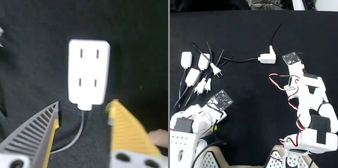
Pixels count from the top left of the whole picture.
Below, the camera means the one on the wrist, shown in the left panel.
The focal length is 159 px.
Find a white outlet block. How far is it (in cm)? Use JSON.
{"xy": [89, 71], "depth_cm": 11.7}
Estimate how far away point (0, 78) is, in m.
0.171
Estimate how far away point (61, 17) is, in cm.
14.3
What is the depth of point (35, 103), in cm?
16.6
